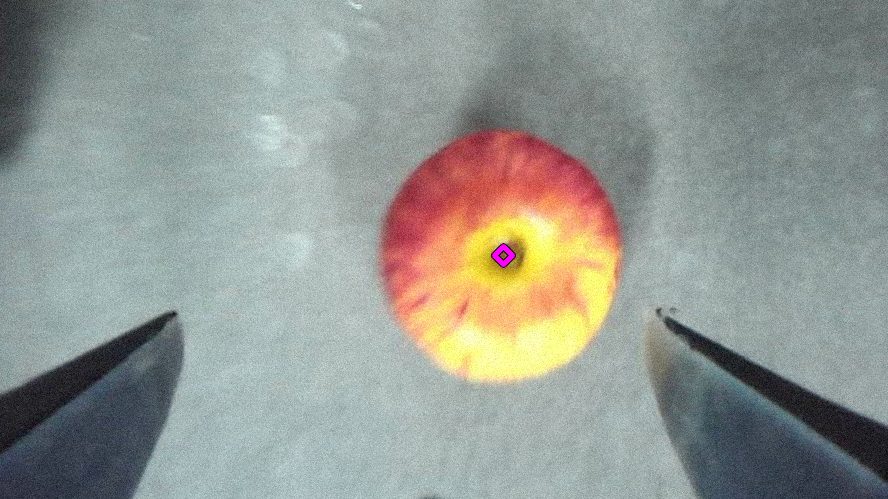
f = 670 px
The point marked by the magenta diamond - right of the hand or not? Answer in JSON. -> {"answer": true}
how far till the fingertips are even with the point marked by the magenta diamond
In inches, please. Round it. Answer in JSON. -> {"answer_in": 2}
